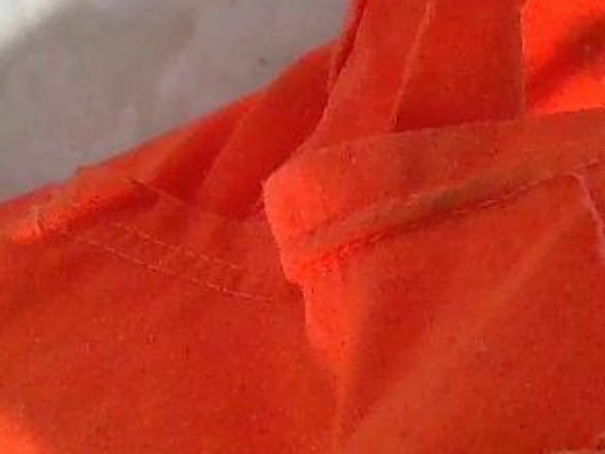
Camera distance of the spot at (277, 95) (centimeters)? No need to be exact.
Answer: 21 cm
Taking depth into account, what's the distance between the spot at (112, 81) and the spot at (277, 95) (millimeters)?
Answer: 61 mm
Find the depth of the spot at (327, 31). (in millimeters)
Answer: 220 mm
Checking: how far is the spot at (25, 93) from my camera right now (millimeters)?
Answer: 259 mm
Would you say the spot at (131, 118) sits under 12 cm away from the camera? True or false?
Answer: False
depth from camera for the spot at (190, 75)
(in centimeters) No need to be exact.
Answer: 24 cm
